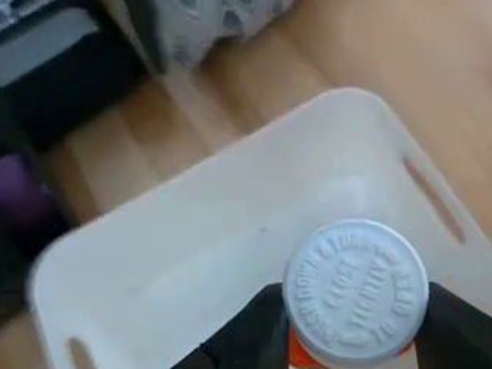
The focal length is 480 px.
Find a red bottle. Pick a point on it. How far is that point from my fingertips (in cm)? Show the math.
Where the fingertips would meet: pixel (362, 312), depth ≈ 10.9 cm
Red bottle: pixel (355, 299), depth ≈ 9.5 cm
Ahead = object depth - fingertip depth = 9.5 - 10.9 = -1.4 cm
Right of the fingertips ≈ -0.3 cm
Down from the fingertips ≈ -0.5 cm
Straight-line distance = sqrt(ahead^2 + right^2 + down^2) = sqrt((-1.4)^2 + (-0.3)^2 + (-0.5)^2) = 1.5 cm
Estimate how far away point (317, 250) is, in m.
0.10
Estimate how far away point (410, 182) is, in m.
0.26
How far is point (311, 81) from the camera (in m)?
0.34
